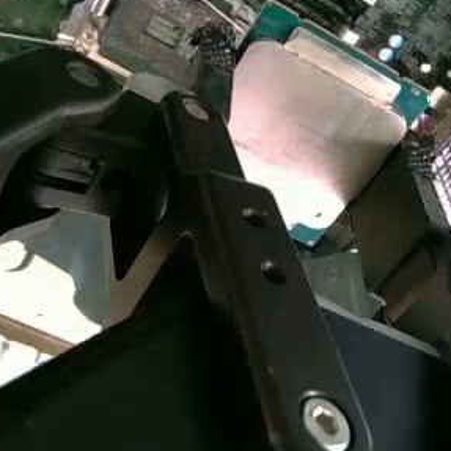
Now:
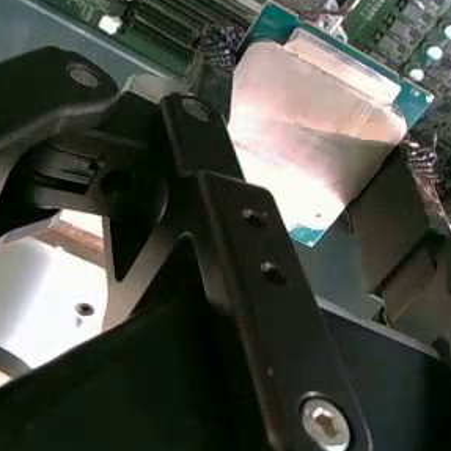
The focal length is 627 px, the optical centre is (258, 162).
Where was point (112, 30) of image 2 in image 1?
hidden
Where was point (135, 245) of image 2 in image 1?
on the gripper
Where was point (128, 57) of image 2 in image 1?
hidden
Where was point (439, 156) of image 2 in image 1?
hidden
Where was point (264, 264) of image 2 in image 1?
on the gripper
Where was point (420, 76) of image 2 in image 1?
hidden
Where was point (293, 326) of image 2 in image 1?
on the gripper
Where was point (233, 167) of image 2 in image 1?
on the gripper
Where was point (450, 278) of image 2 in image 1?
on the gripper
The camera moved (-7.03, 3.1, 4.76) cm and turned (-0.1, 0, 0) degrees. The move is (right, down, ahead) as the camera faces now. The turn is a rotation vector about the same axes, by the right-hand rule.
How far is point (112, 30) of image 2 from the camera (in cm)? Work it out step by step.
In image 1: hidden, so can't triangulate
Depth by eye ≈ 31.1 cm
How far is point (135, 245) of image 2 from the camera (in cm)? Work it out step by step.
In image 1: it moves with the camera, so can't triangulate
Depth by eye ≈ 10.4 cm
